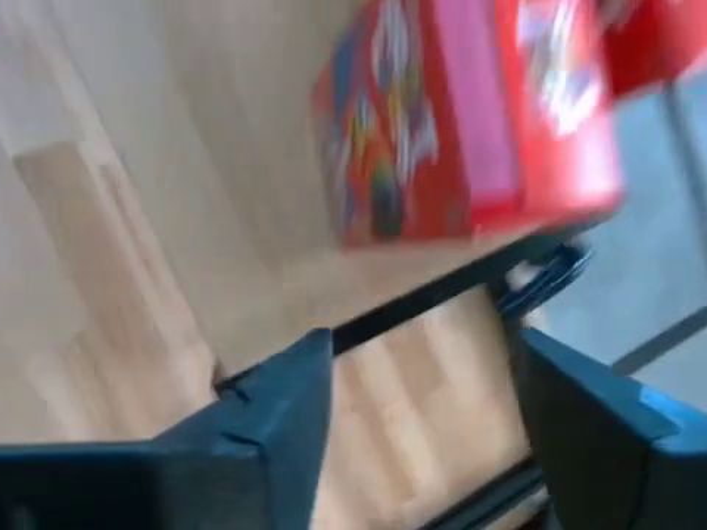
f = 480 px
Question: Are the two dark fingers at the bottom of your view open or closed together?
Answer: They are open, with a clear gap between them.

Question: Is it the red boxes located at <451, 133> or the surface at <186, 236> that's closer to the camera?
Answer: That would be the red boxes located at <451, 133>.

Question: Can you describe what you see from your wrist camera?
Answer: The view is blurry and shows red packaging with colourful graphics near a light wooden surface with a dark edge. Your dark gripper fingers reach in from the bottom, and a grey-blue area is visible on the right.

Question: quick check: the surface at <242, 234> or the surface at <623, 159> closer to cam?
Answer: The surface at <242, 234>.

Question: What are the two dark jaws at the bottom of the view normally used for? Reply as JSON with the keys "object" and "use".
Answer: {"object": "gripper jaws", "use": "grasping and holding objects"}

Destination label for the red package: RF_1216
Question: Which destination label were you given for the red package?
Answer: RF_1216

